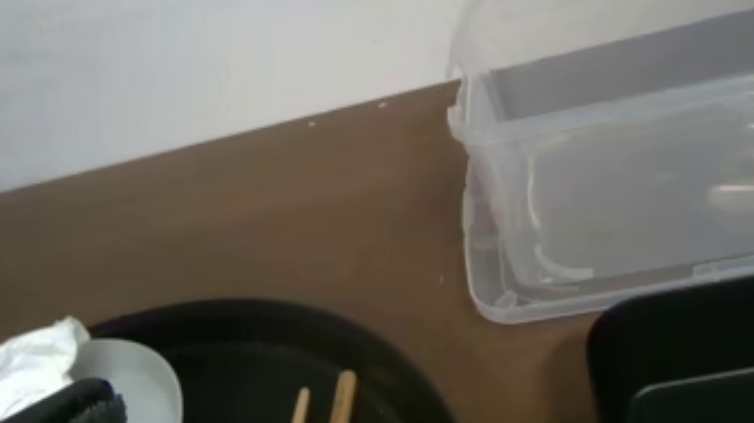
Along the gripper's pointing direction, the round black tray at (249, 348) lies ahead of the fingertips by 230 mm.
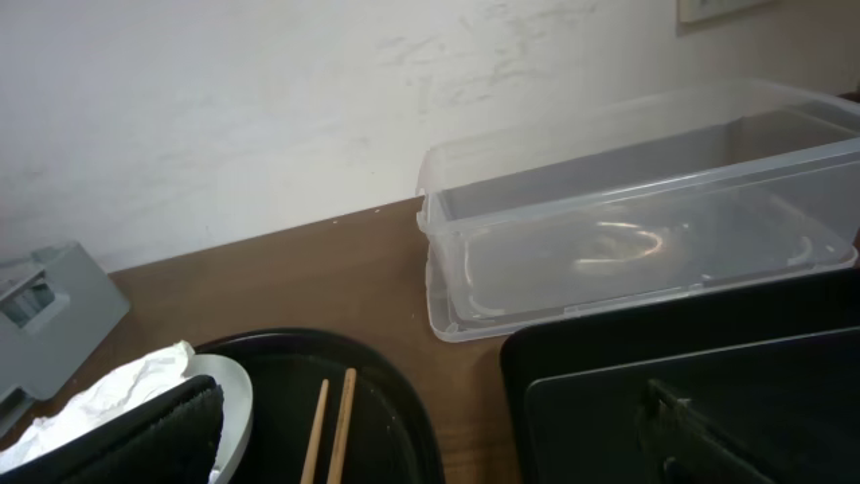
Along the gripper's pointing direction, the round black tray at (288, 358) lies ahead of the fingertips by 232 mm.
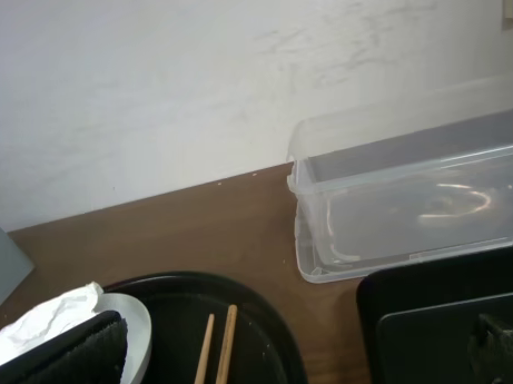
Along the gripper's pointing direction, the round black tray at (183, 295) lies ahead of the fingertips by 231 mm.
